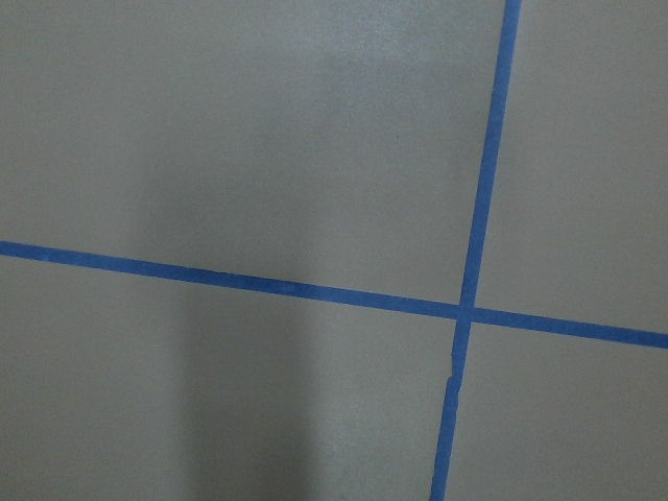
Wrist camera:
Q: Give the depth of pixel (106,140) relative to the camera. Measure in cm. Use a full sentence.
A: As far as I can tell, pixel (106,140) is 32.9 cm from the camera.
Q: How far does pixel (249,351) lie from the point of view of this shot (cm)? Tell me briefly.
A: The depth of pixel (249,351) is 33.1 cm.
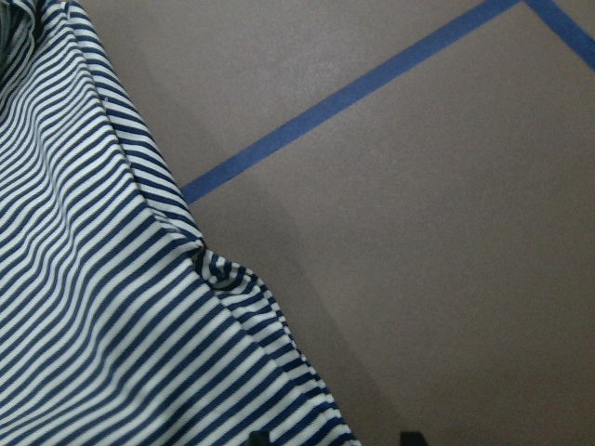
Q: Give the depth of pixel (327,161) relative to the camera. Measure in cm. Use a full sentence.
A: As far as I can tell, pixel (327,161) is 19.5 cm from the camera.
Q: How far does pixel (317,62) lie from the point of view of this shot (cm)? Tell me briefly.
A: The depth of pixel (317,62) is 21.1 cm.
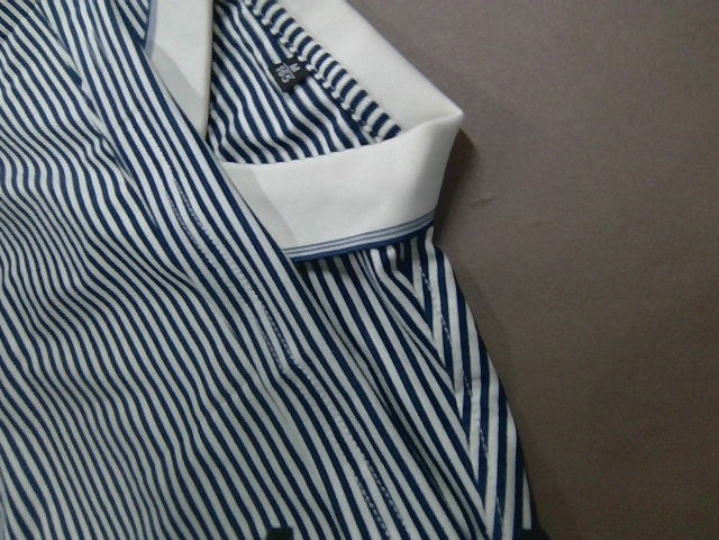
Q: Give the depth of pixel (53,388) relative to the camera. Measure in cm. Use a full sentence.
A: As far as I can tell, pixel (53,388) is 26.2 cm from the camera.
Q: How far does pixel (320,352) lie from the point of view of this shot (cm)? Tell me briefly.
A: The depth of pixel (320,352) is 20.0 cm.
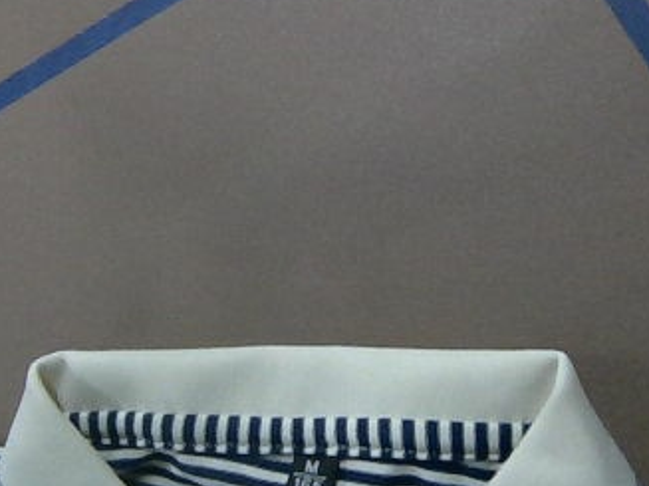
Q: Give the depth of pixel (578,427) relative to the camera. Measure in cm. Use a full sentence.
A: As far as I can tell, pixel (578,427) is 24.3 cm from the camera.
Q: How far does pixel (191,181) lie from the point of view of this shot (cm)? Tell me briefly.
A: The depth of pixel (191,181) is 30.4 cm.
